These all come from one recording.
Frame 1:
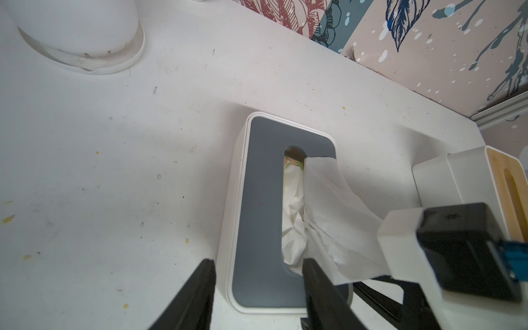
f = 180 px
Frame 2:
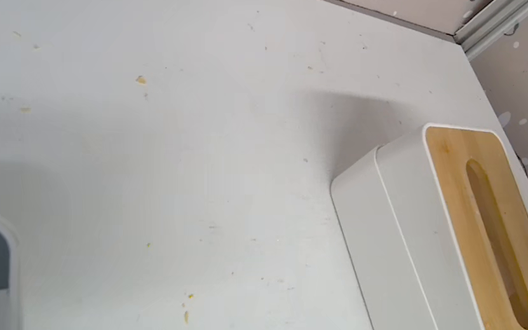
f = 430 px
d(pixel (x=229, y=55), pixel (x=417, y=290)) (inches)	9.8
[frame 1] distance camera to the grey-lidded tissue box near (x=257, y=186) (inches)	7.0
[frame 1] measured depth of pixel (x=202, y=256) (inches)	7.6
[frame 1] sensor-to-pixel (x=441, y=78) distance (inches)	21.2
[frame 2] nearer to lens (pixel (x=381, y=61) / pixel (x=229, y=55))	pixel (x=229, y=55)
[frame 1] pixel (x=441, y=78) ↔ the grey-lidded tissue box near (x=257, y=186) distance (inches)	27.1
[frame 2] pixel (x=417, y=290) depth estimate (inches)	12.3
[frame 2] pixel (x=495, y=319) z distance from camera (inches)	11.2
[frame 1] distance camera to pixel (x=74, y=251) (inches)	6.3
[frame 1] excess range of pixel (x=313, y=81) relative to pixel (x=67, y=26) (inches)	7.9
